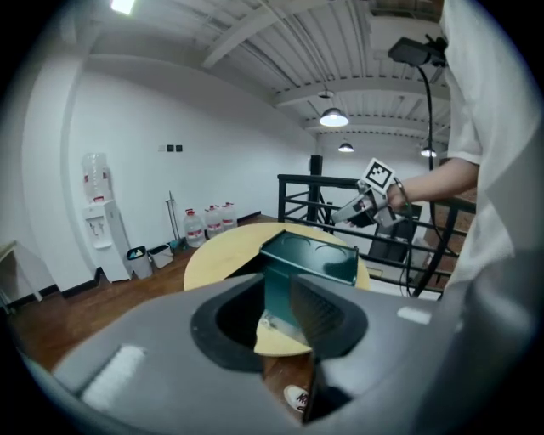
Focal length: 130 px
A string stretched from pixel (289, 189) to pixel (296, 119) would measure 2.278 m.
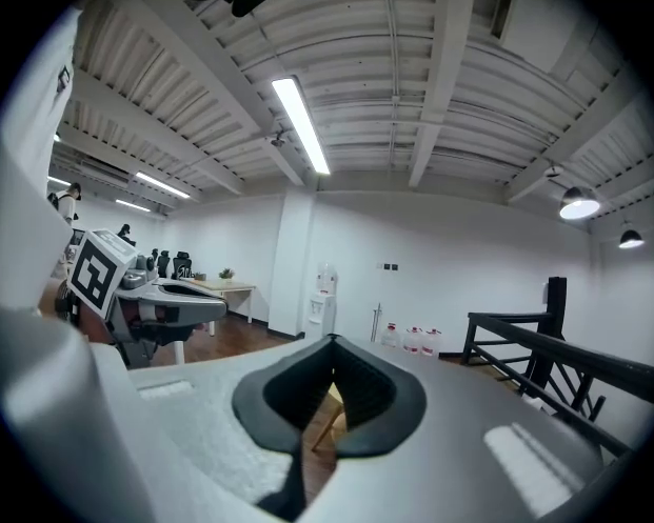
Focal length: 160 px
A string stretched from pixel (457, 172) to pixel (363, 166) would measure 1.527 m.
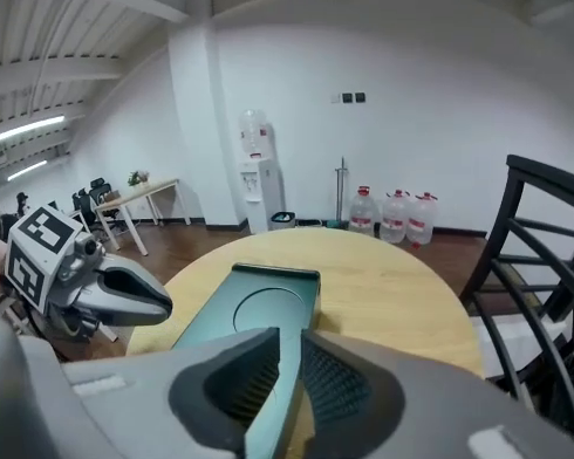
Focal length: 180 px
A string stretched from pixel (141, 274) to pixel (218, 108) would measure 2.002 m.
